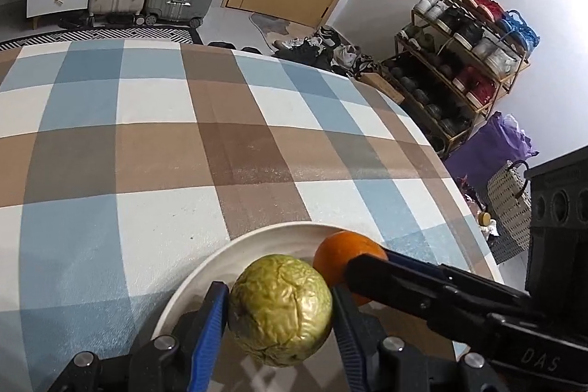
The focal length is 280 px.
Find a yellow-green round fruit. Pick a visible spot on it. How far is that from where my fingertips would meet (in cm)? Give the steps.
Where the fingertips would meet: pixel (278, 293), depth ≈ 13.1 cm
Yellow-green round fruit: pixel (280, 301), depth ≈ 10.9 cm
Ahead = object depth - fingertip depth = 10.9 - 13.1 = -2.2 cm
Right of the fingertips ≈ 0.1 cm
Down from the fingertips ≈ -0.2 cm
Distance = √(ahead² + right² + down²) = √((-2.2)² + 0.1² + (-0.2)²) = 2.2 cm
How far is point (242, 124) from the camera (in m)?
0.270
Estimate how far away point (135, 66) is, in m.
0.253
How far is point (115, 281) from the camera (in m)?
0.150
